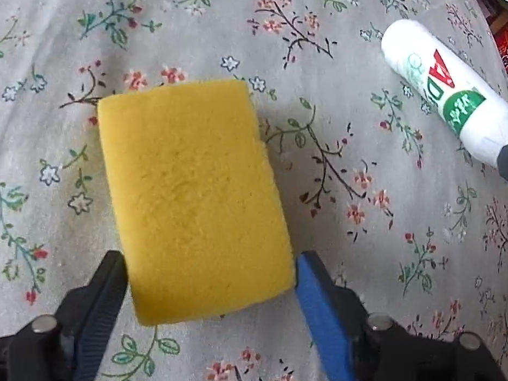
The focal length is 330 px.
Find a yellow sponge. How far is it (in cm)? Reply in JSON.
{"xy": [199, 216], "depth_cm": 11.1}
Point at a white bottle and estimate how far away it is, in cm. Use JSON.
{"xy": [485, 123], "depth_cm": 13.7}
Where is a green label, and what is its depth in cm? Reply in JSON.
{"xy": [461, 103], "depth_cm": 14.8}
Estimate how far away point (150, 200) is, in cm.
10.9
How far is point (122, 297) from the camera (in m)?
0.10
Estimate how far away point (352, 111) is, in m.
0.17
